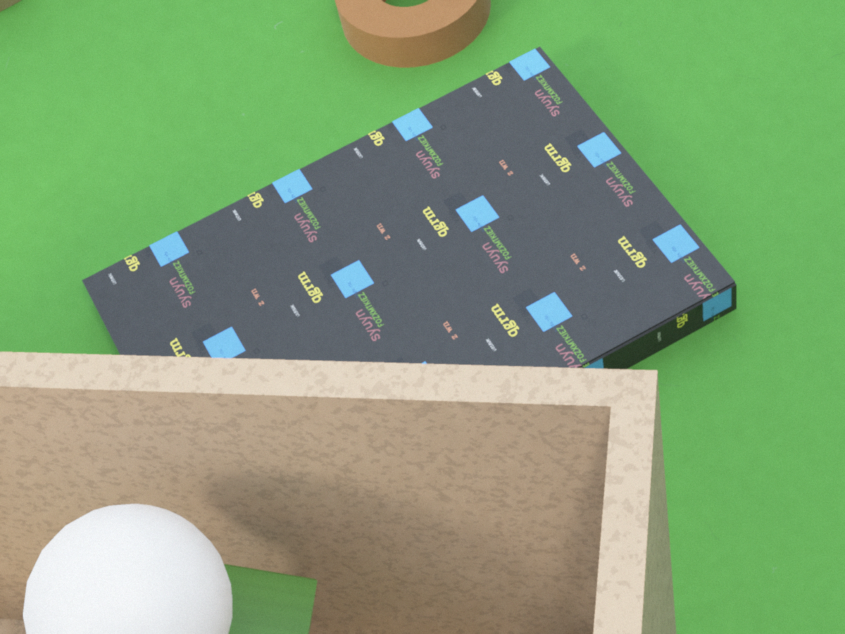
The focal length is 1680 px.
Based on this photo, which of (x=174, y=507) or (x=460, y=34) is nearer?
(x=174, y=507)

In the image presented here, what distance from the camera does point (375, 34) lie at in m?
0.720

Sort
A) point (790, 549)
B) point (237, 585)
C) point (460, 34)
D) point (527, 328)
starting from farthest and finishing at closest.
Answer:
point (460, 34) → point (527, 328) → point (790, 549) → point (237, 585)

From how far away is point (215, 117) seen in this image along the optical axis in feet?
2.408

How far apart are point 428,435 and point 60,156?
342mm

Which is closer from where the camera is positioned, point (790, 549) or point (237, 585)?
point (237, 585)

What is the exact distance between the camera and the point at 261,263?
0.663m

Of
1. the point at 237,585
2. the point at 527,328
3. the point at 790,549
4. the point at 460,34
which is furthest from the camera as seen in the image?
the point at 460,34

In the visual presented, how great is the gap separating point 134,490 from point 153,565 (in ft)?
0.220

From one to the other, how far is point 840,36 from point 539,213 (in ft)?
0.521

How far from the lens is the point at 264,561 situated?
536 mm

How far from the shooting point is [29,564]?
0.563 metres

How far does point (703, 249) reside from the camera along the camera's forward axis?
63.5 cm

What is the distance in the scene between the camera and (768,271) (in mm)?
645

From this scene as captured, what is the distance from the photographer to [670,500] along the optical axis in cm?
59.8

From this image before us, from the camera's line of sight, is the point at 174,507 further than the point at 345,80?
No

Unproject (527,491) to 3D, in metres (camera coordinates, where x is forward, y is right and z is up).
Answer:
(0.472, 0.029, -0.049)

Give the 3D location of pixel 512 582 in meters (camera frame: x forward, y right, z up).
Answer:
(0.525, 0.028, -0.083)

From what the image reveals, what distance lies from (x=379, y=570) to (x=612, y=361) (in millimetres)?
139

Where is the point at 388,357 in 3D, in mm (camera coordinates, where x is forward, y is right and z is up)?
(629, -13, -15)

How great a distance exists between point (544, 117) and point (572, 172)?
0.104 feet

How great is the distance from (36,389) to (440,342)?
20.5 cm

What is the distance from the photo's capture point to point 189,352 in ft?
2.115
